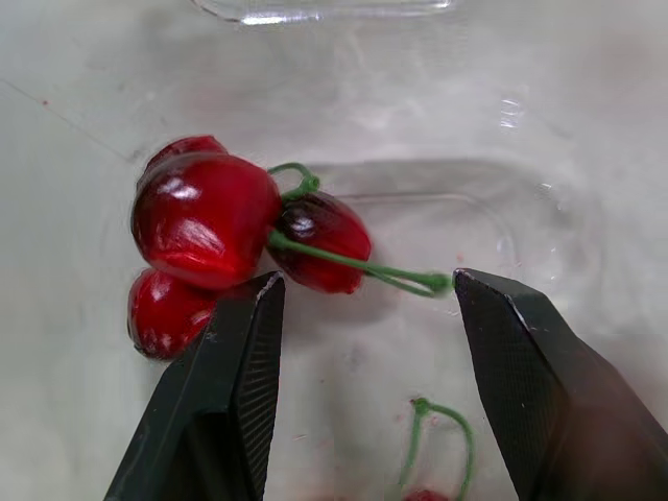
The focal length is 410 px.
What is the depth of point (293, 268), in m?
0.12
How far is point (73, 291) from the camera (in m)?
0.13
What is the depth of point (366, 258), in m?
0.12
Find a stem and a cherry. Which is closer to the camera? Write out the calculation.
Stem: pixel (309, 185), depth ≈ 12.4 cm
Cherry: pixel (207, 208), depth ≈ 9.0 cm
Comparison: 9.0 < 12.4
Answer: cherry
